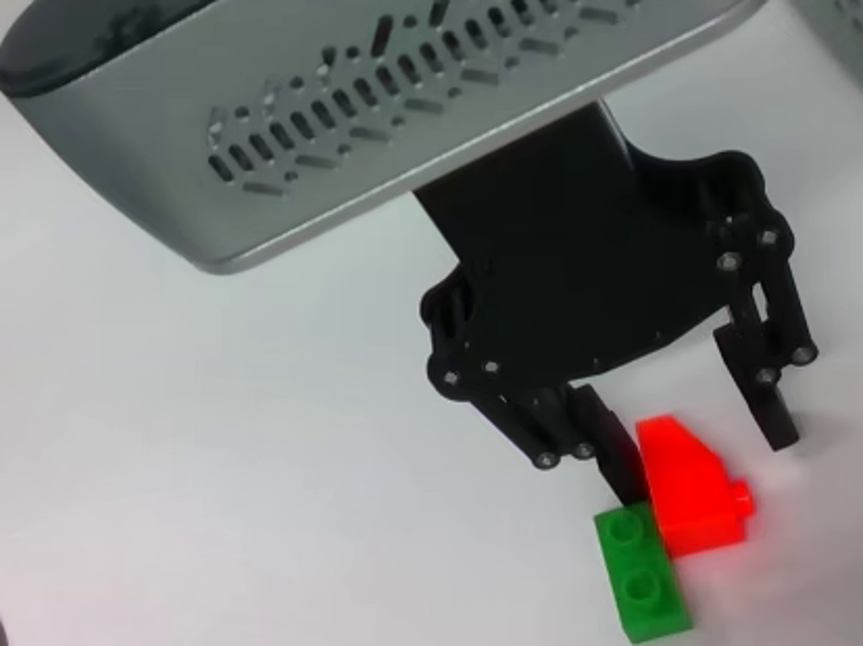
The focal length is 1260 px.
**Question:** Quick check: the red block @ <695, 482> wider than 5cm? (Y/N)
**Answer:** N

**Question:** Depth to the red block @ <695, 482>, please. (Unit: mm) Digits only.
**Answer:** 315

